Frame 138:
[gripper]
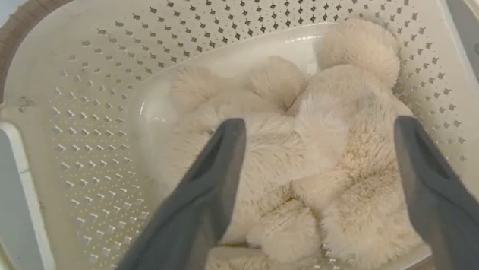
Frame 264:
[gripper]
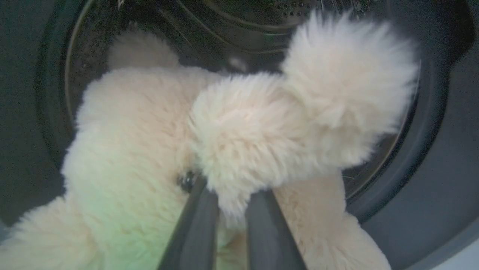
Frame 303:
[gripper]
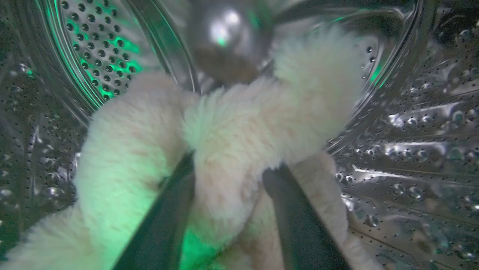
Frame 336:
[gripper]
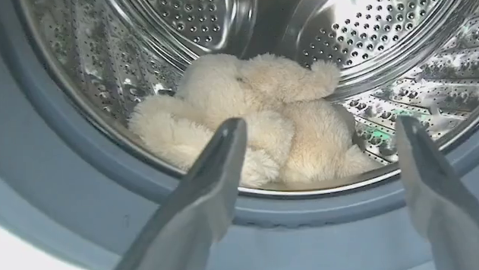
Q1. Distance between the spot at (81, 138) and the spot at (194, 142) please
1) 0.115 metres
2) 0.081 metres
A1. 2) 0.081 metres

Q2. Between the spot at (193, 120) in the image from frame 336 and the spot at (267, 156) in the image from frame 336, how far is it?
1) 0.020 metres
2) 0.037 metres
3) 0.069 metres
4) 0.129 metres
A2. 3) 0.069 metres

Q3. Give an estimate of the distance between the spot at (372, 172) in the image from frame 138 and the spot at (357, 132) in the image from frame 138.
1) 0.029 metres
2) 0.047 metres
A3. 1) 0.029 metres

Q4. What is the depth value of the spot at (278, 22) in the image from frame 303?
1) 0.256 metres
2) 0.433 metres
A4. 1) 0.256 metres

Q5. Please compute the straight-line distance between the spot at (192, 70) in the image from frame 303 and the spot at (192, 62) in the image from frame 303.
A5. 0.011 metres.

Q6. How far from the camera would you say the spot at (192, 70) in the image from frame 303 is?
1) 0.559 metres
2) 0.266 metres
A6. 2) 0.266 metres

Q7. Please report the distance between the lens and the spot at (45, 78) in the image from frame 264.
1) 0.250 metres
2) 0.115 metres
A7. 2) 0.115 metres

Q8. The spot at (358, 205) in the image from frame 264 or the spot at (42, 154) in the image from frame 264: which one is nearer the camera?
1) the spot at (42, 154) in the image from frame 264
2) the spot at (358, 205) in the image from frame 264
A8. 1) the spot at (42, 154) in the image from frame 264

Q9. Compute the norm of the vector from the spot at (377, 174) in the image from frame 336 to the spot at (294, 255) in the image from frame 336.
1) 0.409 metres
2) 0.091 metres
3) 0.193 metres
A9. 2) 0.091 metres

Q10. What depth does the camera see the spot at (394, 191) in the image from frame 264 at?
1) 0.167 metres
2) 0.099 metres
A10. 1) 0.167 metres

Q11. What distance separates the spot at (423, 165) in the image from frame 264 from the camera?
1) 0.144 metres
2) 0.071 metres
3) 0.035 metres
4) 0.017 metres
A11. 1) 0.144 metres

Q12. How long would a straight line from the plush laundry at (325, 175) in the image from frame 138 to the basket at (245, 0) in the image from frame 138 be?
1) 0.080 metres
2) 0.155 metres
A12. 2) 0.155 metres

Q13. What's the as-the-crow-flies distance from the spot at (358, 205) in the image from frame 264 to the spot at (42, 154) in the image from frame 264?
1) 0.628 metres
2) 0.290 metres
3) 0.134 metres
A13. 2) 0.290 metres

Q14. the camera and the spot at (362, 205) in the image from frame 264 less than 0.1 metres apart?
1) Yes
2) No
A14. 2) No

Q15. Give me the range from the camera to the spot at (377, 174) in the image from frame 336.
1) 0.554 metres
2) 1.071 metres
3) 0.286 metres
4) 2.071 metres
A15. 3) 0.286 metres

